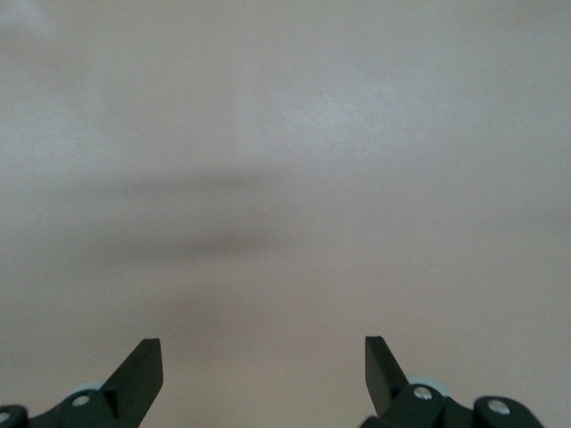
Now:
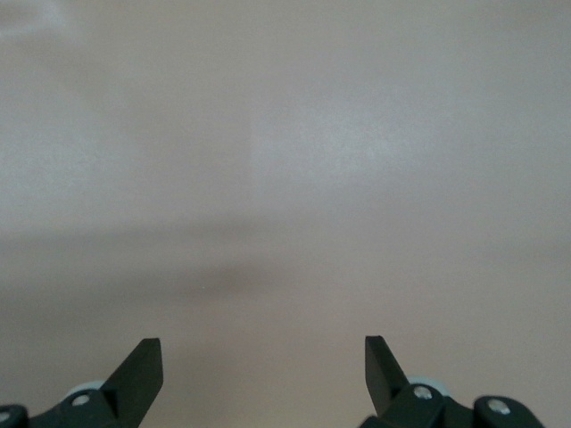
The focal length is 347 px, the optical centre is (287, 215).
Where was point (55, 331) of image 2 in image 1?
[45, 330]
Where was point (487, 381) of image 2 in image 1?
[467, 378]
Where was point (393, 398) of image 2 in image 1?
on the gripper
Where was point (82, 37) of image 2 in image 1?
[55, 30]
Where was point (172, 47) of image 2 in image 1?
[153, 42]
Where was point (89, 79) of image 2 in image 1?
[66, 76]
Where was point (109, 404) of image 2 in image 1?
on the gripper
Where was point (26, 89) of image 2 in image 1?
out of view
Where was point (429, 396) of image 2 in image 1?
on the gripper
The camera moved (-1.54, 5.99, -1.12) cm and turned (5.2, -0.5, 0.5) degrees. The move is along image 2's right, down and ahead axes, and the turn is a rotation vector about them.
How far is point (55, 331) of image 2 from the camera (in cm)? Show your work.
Same point in image 1: (45, 330)
Lens distortion: small
Without the rotation = (45, 330) rotated by (-5.2, 0.5, -0.5) degrees = (42, 367)
Shift in y = 367 − 331 = 36 px
Pixels from centre = 367 − 215 = 152 px
Depth = (focal length × move down − pixels from centre × move ahead) / shift = (347 × 5.99 − 152 × (-1.12)) / 36 = (2078.53 − (-170.24)) / 36 = 2248.77 / 36 = 62.5 cm
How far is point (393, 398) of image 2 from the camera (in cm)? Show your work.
Same point in image 1: it moves with the camera, so can't triangulate
Estimated depth ≈ 11.3 cm
